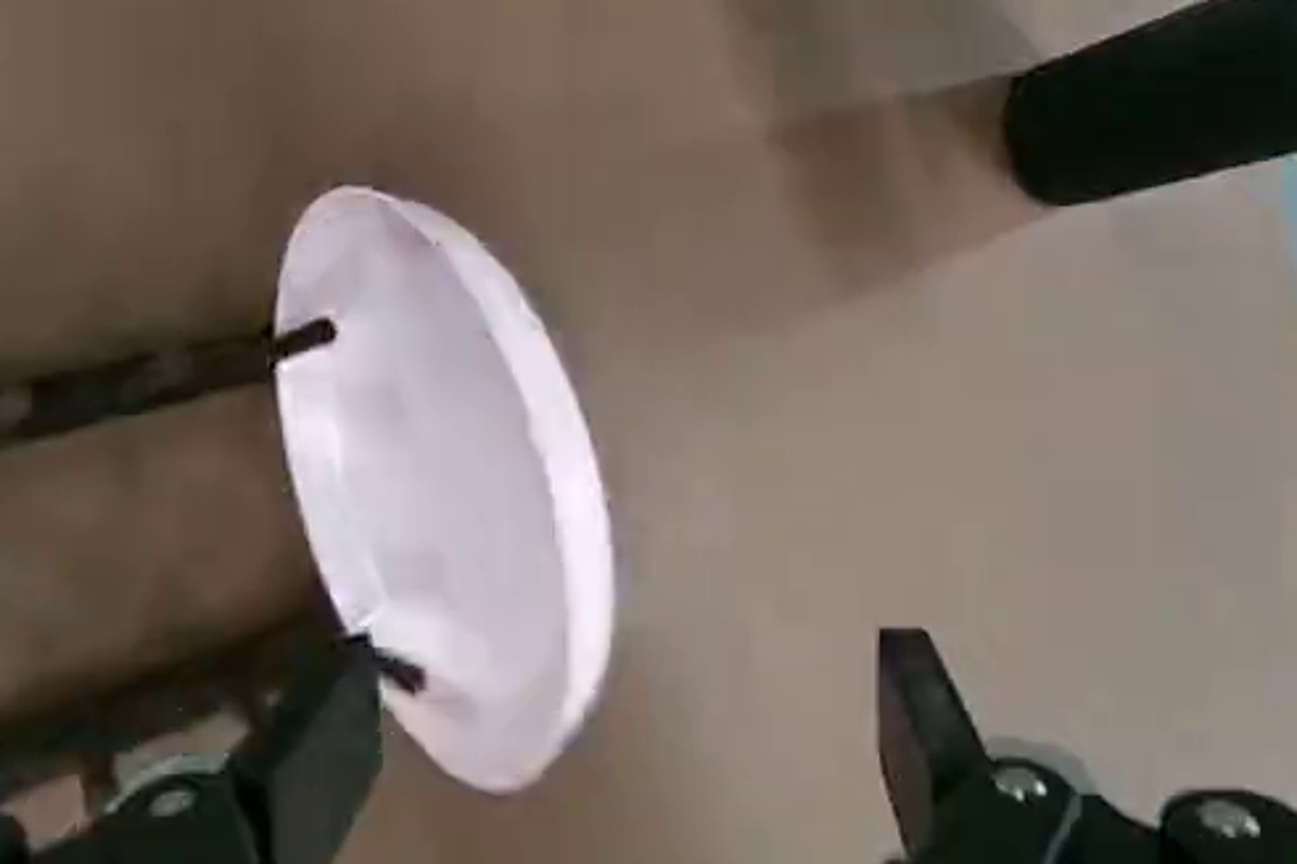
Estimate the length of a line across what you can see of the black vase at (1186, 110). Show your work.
Actual span ≈ 9.1 cm
Edges: (1153, 22), (1211, 173)
Span in the image = √((1211 − 1153)² + (173 − 22)²) = 162 px
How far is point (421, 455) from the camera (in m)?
0.33
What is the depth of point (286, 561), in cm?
38.3
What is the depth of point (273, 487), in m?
0.38
